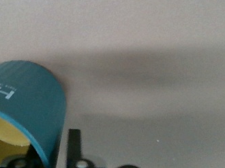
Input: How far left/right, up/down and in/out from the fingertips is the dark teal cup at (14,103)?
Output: 2.1 cm left, 3.6 cm up and 2.8 cm back
